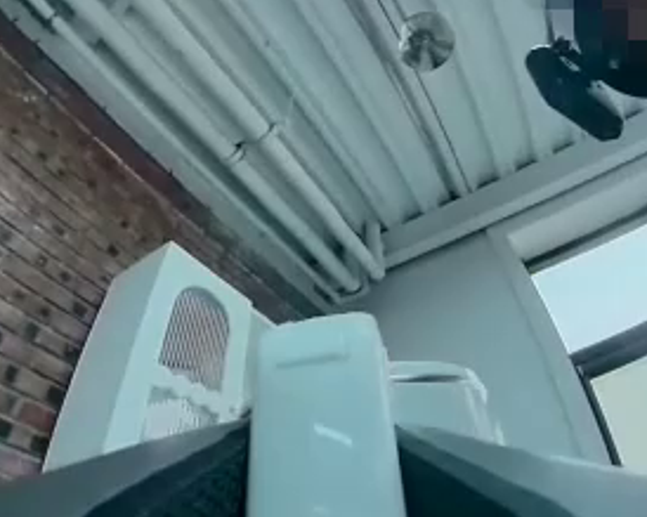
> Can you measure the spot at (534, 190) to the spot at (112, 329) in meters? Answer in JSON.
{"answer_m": 2.00}
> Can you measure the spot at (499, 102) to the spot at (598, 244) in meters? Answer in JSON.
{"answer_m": 1.03}
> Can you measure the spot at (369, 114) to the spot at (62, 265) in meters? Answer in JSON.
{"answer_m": 1.46}
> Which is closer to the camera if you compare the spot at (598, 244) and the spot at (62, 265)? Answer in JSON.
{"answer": "spot at (62, 265)"}
